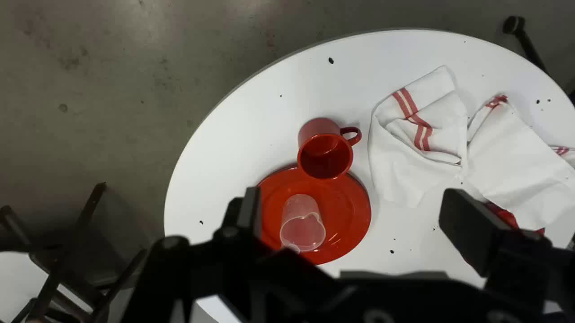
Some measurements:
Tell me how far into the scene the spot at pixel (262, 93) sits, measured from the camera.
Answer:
Looks like 57.0 centimeters.
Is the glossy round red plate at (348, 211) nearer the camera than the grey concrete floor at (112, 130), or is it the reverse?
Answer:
The closer one is the glossy round red plate.
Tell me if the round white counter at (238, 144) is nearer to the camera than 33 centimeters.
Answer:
no
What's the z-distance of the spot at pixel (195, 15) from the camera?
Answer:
Around 129.6 centimeters.
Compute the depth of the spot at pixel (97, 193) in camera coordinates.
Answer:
The camera is 163.9 centimeters from the spot at pixel (97, 193).
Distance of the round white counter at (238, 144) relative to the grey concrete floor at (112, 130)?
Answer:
Roughly 119.0 centimeters.
